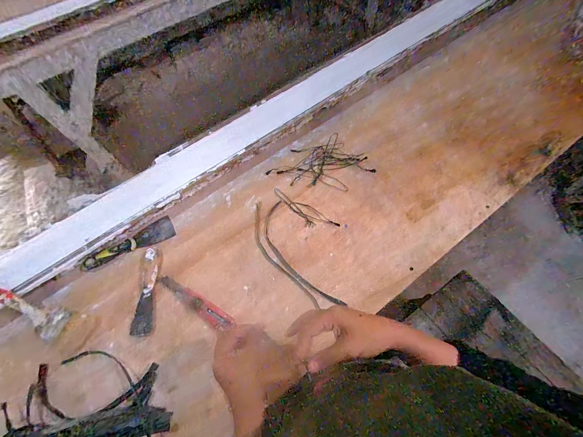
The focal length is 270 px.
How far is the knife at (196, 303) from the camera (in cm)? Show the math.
Opposite edges: (162, 276), (228, 327)
Real size across the line of sight ≈ 16.5 cm
Size in the image = √((228 - 162)² + (327 - 276)²) = 83 px
Distance = focal length × real size / size in the image = 270 × 16.5 / 83 = 53.7 cm
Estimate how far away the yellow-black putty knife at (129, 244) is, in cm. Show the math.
Opposite edges: (82, 269), (173, 224)
Real size across the line of sight ≈ 22.4 cm
Size in the image = √((173 - 82)² + (269 - 224)²) = 102 px
Distance = focal length × real size / size in the image = 270 × 22.4 / 102 = 59.3 cm
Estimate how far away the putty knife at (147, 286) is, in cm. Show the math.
Opposite edges: (156, 248), (140, 337)
Real size across the line of sight ≈ 18.5 cm
Size in the image = √((156 - 140)² + (337 - 248)²) = 90 px
Distance = focal length × real size / size in the image = 270 × 18.5 / 90 = 55.5 cm
